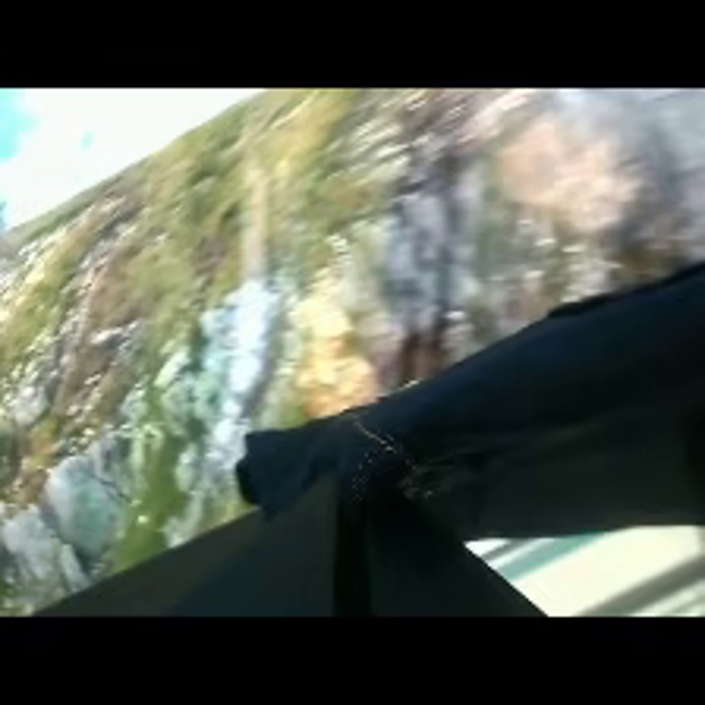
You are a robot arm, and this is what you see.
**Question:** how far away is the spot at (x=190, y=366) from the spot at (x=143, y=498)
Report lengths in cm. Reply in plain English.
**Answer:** Going straight from the spot at (x=143, y=498) to the spot at (x=190, y=366) covers 10.3 centimetres.

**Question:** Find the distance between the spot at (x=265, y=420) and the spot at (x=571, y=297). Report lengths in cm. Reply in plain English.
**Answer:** The spot at (x=265, y=420) and the spot at (x=571, y=297) are 23.6 centimetres apart.

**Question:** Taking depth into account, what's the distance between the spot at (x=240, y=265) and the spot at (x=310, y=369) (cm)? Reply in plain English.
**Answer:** The estimated distance from the spot at (x=310, y=369) to the spot at (x=240, y=265) is 9.1 centimetres.

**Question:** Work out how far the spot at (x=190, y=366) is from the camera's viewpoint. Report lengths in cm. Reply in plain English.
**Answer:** Along the camera's viewing axis, the spot at (x=190, y=366) is 55.3 centimetres out.

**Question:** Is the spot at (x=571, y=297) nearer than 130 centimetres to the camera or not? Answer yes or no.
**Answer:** Yes.

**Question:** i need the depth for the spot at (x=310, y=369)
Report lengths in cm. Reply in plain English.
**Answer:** By my estimate, the spot at (x=310, y=369) is 54.8 centimetres from the camera.

